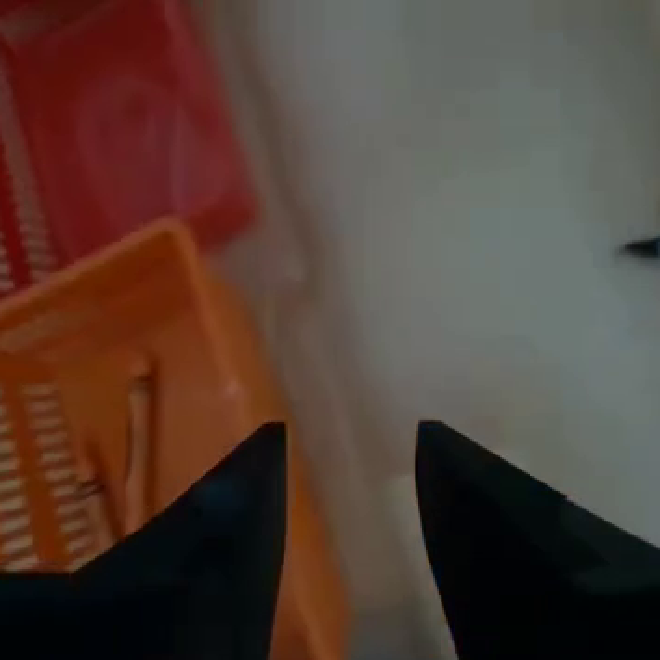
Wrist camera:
Of the right or left border of the picture, which does the red basket seen at x=66, y=110 sit away from? Format: JSON
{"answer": "right"}

Which way should the camera turn, left or right, for the orange basket seen at x=25, y=378 to still be visible after whatever is at the centre of the current view has left the frame? Format: JSON
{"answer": "left"}

